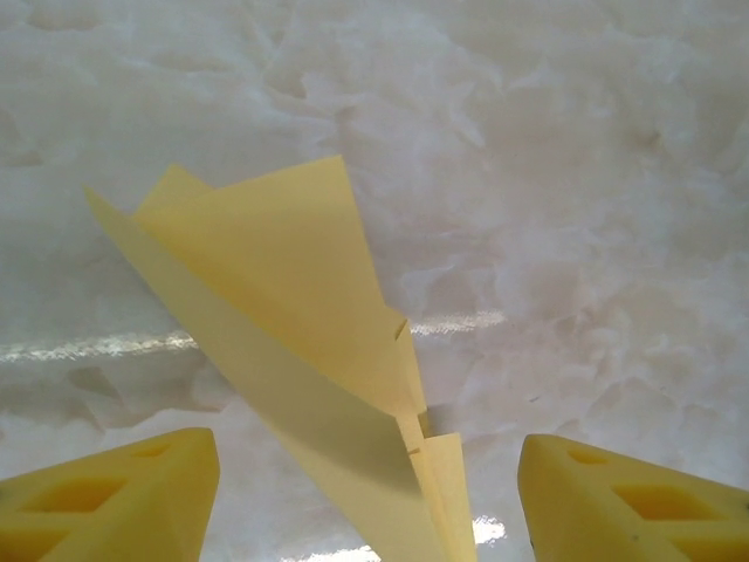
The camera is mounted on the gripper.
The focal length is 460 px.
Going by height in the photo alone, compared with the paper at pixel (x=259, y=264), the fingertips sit lower.
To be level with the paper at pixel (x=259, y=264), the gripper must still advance 72 mm.
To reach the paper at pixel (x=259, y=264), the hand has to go left.
